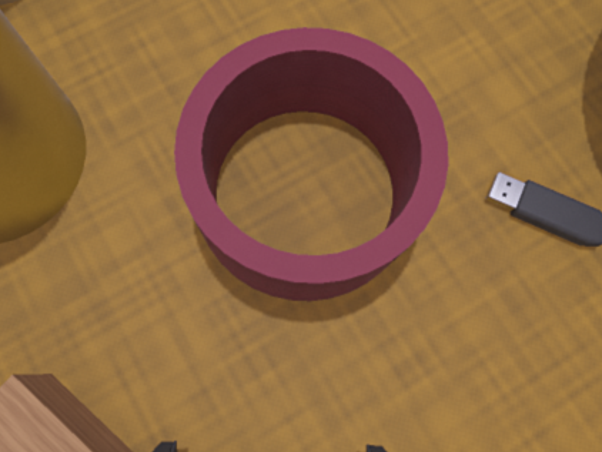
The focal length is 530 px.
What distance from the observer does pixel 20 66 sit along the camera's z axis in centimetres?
17.3

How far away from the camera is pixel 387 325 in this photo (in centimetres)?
21.8

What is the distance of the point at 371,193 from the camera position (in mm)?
232

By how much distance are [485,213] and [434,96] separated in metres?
0.058

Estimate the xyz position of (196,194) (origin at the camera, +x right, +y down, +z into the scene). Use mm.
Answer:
(-35, -11, 179)

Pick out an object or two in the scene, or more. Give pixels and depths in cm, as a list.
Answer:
- plug (549, 210): 22.4 cm
- block (44, 451): 17.0 cm

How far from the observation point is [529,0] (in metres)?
0.261

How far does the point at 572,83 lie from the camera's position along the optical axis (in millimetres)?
250

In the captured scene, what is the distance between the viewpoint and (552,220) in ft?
0.733

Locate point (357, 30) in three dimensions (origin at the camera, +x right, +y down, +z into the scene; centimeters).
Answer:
(2.6, -9.1, 25.3)

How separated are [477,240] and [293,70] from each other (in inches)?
4.10

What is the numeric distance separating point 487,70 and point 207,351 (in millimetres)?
177

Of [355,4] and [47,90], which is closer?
[47,90]

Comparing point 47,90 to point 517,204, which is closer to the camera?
point 47,90

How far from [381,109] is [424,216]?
0.175 ft

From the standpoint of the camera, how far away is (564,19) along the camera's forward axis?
259 millimetres

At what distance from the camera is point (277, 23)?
25.2 cm
